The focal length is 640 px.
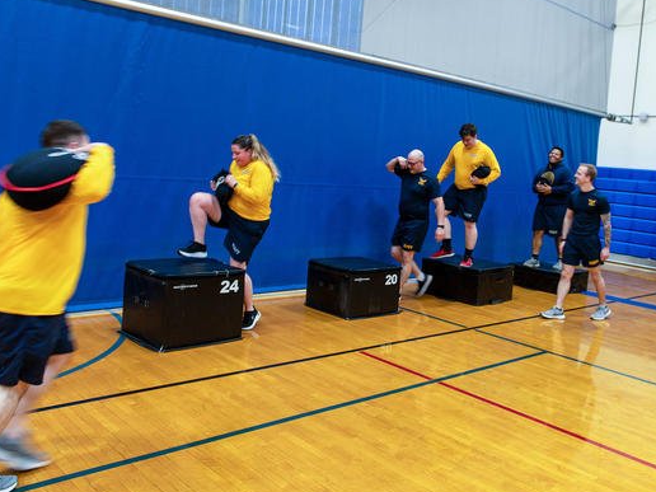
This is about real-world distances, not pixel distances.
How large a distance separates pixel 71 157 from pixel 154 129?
3411 millimetres

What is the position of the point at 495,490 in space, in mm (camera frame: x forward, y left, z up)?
(2919, -756, -1105)

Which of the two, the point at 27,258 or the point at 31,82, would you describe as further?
the point at 31,82

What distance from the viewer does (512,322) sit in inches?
251

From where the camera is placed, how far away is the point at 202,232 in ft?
17.4

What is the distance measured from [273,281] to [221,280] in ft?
6.82

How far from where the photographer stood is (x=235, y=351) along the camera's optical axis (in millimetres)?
4689

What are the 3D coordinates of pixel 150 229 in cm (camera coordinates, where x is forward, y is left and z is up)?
(575, 161, 15)

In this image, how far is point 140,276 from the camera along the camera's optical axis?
15.2 ft

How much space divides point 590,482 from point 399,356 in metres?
1.98

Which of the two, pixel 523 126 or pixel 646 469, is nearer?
pixel 646 469

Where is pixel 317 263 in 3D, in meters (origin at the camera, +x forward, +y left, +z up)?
(6.23, 0.11, -0.17)

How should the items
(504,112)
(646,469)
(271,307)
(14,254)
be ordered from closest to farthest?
(14,254) → (646,469) → (271,307) → (504,112)

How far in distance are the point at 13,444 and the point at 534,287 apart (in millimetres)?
6936

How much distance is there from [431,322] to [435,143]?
2.98 metres

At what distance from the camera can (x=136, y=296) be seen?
4.73 metres

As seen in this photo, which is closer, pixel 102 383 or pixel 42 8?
pixel 102 383

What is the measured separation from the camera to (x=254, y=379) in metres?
4.13

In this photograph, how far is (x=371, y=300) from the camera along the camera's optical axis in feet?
20.0

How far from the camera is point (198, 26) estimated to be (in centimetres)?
579

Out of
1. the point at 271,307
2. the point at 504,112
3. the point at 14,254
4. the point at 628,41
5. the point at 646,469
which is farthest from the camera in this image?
the point at 628,41

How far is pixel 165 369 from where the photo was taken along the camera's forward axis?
418 centimetres

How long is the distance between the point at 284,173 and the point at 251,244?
5.30 feet
